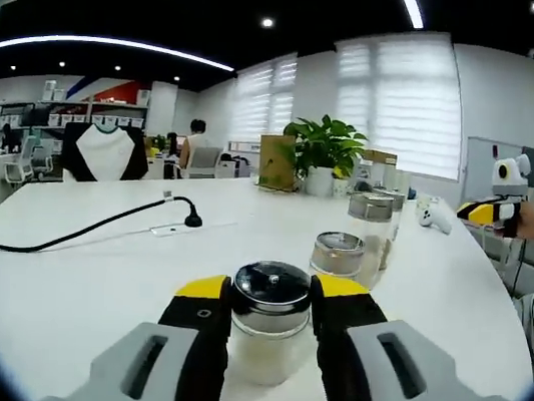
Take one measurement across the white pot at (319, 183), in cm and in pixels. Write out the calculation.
Physical size: about 11.3 cm
Edges: (306, 181), (332, 182)
Size in pixels = sqrt((332 - 306)^2 + (182 - 181)^2) = 26 px
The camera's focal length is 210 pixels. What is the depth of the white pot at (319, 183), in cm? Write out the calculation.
Depth = focal length * physical size / size in pixels = 210 * 11.3 / 26 = 91.3 cm
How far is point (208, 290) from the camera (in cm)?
8.5
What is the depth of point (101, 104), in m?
3.142
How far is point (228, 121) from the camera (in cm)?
425.1
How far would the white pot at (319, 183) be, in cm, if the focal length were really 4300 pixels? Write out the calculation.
Depth = focal length * physical size / size in pixels = 4300 * 11.3 / 26 = 1868.8 cm
